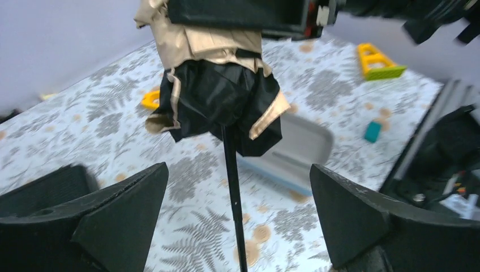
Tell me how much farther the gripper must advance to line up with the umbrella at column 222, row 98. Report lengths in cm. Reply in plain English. Counting only the direction the gripper points, the umbrella at column 222, row 98 is ahead of the jaw tips by 2.5 cm.
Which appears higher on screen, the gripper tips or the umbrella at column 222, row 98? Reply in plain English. In the image, the umbrella at column 222, row 98 appears higher than the gripper tips.
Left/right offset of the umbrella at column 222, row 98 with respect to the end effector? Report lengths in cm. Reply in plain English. Seen from the wrist camera, the umbrella at column 222, row 98 is offset from the fingertips by 0.8 cm to the left.
